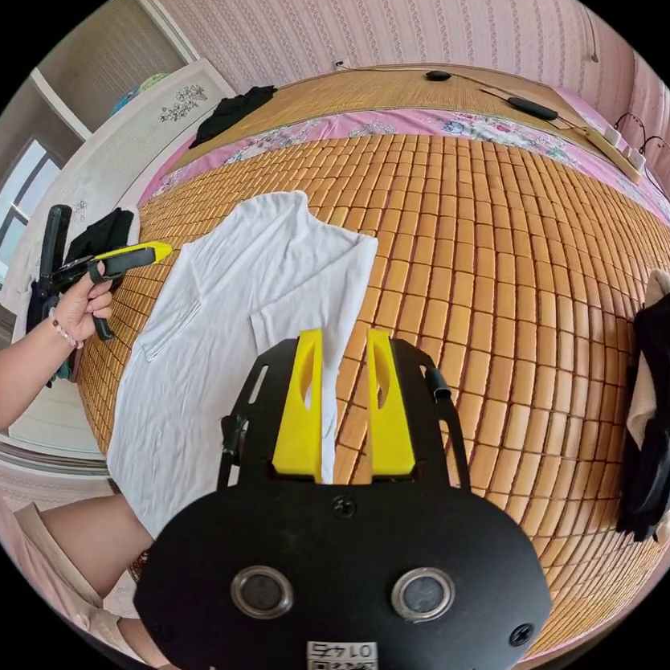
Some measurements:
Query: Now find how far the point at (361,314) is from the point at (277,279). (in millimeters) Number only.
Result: 124
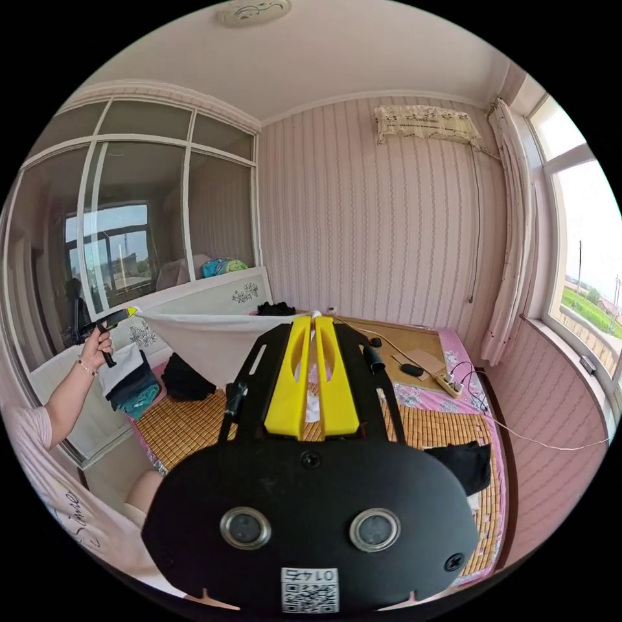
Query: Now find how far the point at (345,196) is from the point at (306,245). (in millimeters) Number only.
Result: 695
